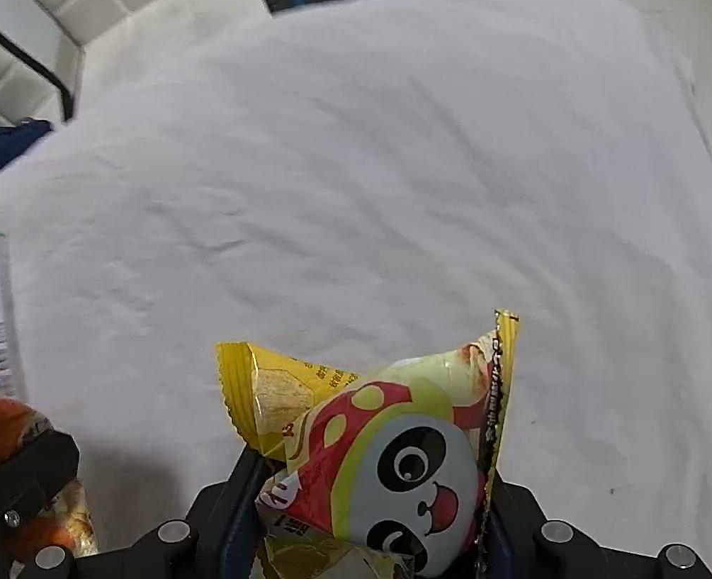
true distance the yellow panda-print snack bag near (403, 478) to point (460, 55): 25cm
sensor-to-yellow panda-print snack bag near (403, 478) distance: 8cm
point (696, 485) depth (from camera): 18cm
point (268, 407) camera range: 10cm
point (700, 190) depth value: 21cm
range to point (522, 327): 21cm
